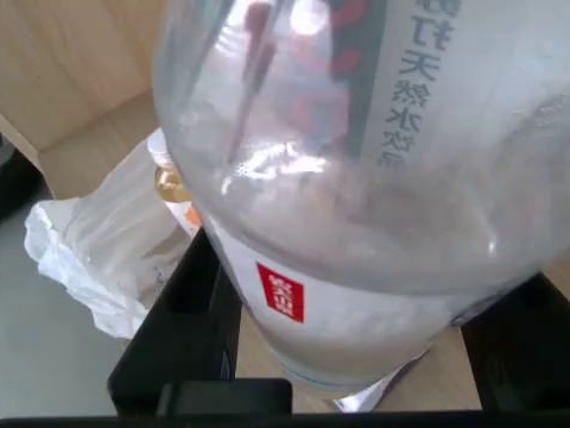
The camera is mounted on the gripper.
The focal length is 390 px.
- the surface at (137, 201) z-depth (m): 0.484
- the surface at (445, 386) distance from lens (m): 0.363
- depth to the surface at (65, 65) (m): 0.672
- the surface at (44, 100) minus the surface at (150, 199) depth (m): 0.203
- sensor-to-surface at (5, 107) distance (m): 0.663
- point-to-point distance the surface at (5, 107)–the surface at (44, 100) (m): 0.058
